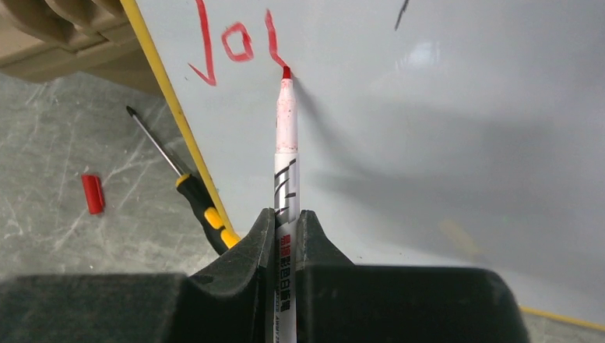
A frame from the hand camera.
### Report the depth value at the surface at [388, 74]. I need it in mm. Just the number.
125

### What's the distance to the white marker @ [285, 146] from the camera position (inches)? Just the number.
5.2

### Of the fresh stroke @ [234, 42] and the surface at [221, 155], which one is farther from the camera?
surface at [221, 155]

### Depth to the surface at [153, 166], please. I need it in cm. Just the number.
34.3

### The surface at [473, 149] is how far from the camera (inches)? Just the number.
5.7

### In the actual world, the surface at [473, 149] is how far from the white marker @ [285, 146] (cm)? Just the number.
8.2

